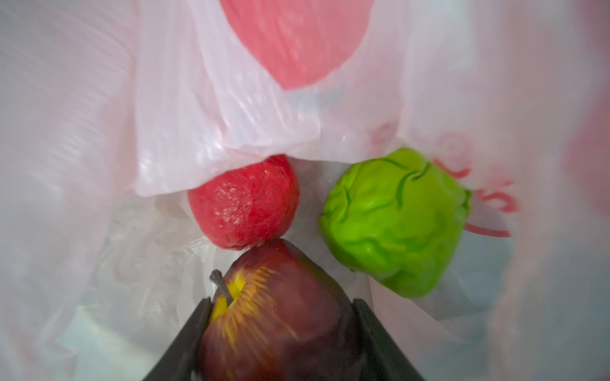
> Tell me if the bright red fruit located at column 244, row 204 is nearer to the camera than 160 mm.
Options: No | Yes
Yes
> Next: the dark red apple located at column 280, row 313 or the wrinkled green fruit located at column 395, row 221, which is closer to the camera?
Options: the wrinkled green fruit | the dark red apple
the dark red apple
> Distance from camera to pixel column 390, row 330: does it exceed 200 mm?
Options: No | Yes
No
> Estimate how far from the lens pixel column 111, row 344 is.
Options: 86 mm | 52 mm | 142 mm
142 mm
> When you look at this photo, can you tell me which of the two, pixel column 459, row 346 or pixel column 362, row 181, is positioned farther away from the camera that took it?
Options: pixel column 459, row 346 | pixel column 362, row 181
pixel column 459, row 346
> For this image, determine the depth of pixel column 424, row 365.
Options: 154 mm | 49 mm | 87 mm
154 mm
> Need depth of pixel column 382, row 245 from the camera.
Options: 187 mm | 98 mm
98 mm
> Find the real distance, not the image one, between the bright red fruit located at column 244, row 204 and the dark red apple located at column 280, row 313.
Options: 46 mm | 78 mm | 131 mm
46 mm
